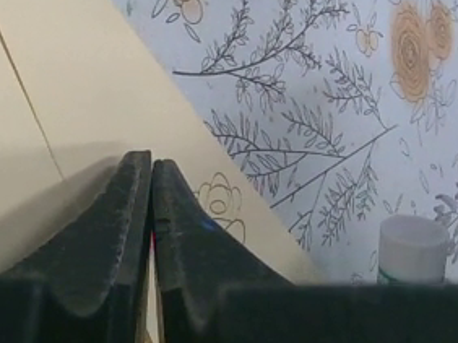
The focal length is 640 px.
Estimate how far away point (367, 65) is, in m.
0.25
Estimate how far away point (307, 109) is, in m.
0.22
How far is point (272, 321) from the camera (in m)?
0.03
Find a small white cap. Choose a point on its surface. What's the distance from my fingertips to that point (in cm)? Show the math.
Where the fingertips would meet: pixel (150, 172), depth ≈ 14.9 cm
Small white cap: pixel (413, 243), depth ≈ 18.6 cm
Ahead = object depth - fingertip depth = 18.6 - 14.9 = 3.7 cm
Right of the fingertips ≈ 7.7 cm
Down from the fingertips ≈ 2.5 cm
Straight-line distance = √(ahead² + right² + down²) = √(3.7² + 7.7² + 2.5²) = 8.9 cm
